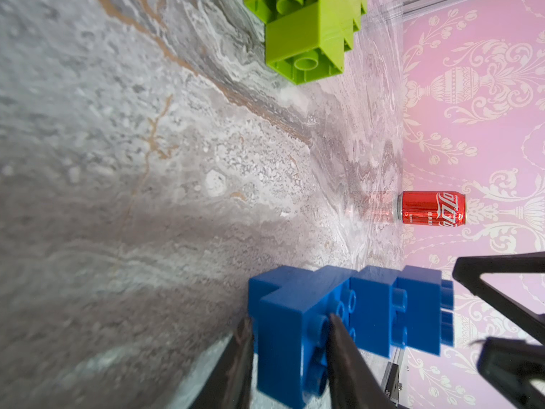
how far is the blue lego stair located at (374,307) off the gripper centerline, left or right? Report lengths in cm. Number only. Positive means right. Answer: 3.9
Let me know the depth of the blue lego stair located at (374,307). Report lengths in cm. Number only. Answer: 11.4
